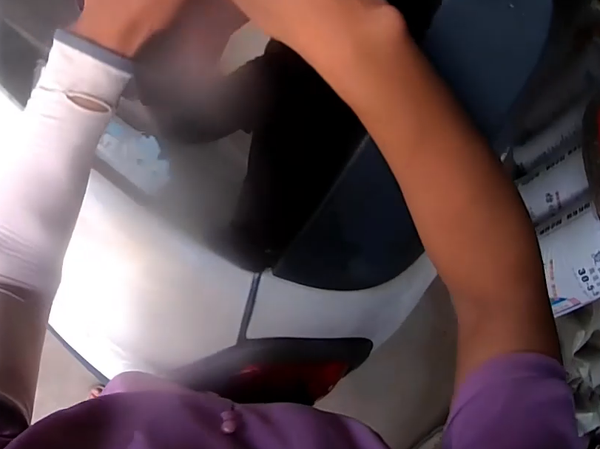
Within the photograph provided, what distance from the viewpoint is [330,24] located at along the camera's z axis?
22.4 centimetres

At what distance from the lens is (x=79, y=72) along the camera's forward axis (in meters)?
0.253

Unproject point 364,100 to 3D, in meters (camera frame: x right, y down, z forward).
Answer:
(0.037, -0.067, 0.243)

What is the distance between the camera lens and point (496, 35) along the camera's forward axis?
0.859ft

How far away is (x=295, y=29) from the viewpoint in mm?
230

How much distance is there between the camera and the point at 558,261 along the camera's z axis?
1457 mm

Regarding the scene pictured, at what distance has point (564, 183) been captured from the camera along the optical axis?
161.0 cm

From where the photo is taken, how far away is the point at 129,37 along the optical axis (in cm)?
25.9

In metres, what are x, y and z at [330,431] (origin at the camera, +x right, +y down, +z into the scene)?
(0.029, 0.147, 0.300)

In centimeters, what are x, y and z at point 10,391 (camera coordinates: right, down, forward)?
(-16.4, 11.1, 22.1)

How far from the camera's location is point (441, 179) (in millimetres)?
256

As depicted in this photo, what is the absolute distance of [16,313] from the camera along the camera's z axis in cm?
26.8

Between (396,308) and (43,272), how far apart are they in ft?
1.393
